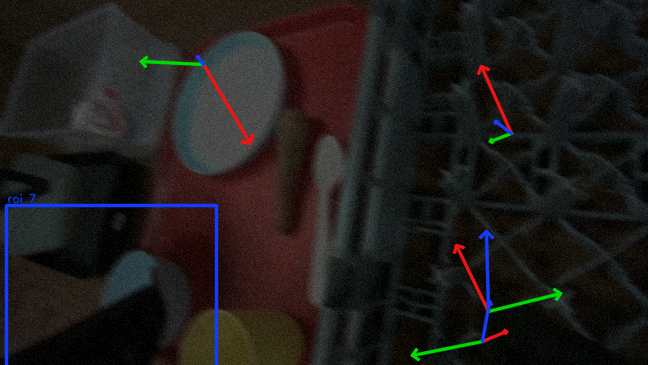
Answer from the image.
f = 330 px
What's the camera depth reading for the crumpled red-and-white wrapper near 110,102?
16.8 inches
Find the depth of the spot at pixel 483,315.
3.6 inches
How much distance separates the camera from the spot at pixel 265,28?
15.8 inches
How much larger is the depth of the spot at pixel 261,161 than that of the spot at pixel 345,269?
6.6 inches
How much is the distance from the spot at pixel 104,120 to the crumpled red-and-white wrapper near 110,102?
1.0 inches
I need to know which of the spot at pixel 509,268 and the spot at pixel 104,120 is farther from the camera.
The spot at pixel 104,120
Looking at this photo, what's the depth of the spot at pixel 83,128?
16.1 inches
